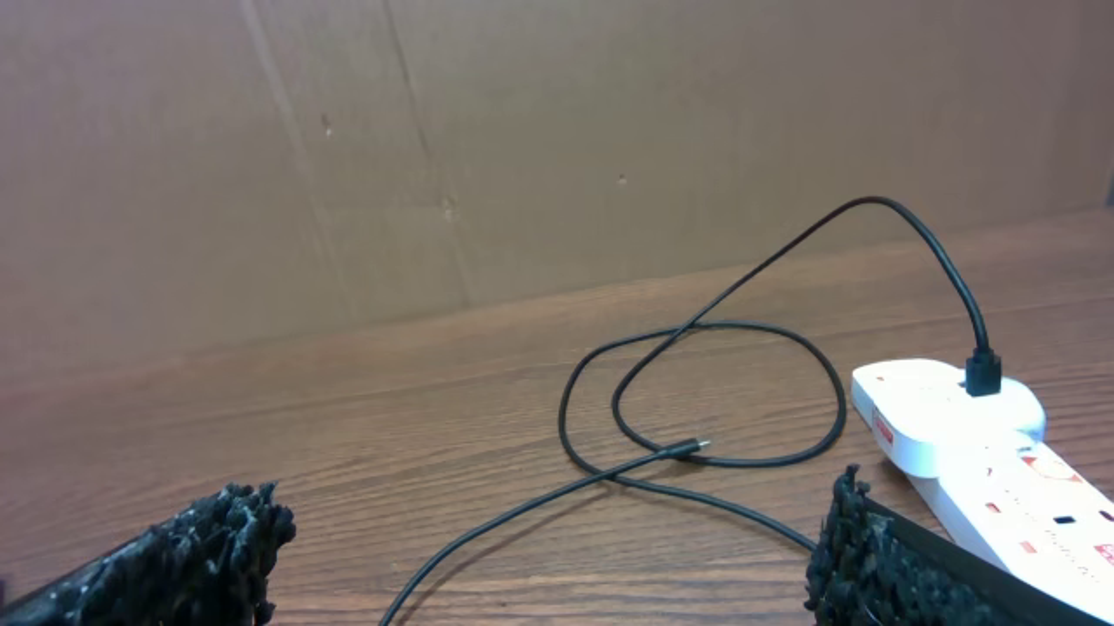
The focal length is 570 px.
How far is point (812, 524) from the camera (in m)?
0.299
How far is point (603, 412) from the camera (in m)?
0.426
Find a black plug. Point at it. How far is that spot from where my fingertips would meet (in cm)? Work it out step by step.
Where the fingertips would meet: at (550, 517), depth ≈ 9.5 cm
Black plug: at (984, 364), depth ≈ 27.2 cm
Ahead = object depth - fingertip depth = 27.2 - 9.5 = 17.7 cm
Right of the fingertips ≈ 21.1 cm
Down from the fingertips ≈ -0.9 cm
Straight-line distance = √(ahead² + right² + down²) = √(17.7² + 21.1² + (-0.9)²) = 27.6 cm
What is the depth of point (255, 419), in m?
0.526
